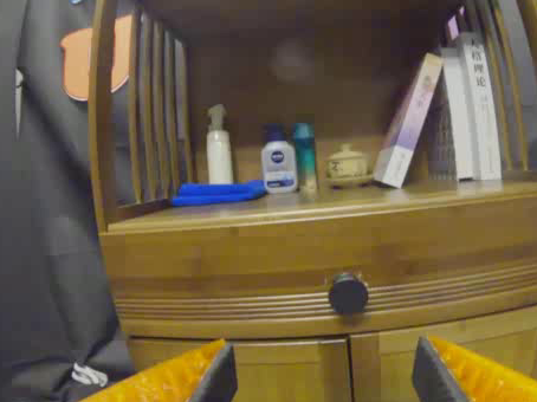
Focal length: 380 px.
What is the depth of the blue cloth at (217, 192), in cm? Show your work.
True span: about 15.1 cm
Edge pixels: (175, 195), (265, 190)
Span in pixels = sqrt((265 - 175)^2 + (195 - 190)^2) = 90 px
Distance from the camera = focal length * true span / span in pixels = 380 * 15.1 / 90 = 63.8 cm
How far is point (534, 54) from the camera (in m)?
0.40
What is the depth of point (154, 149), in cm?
56.7
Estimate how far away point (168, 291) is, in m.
0.38
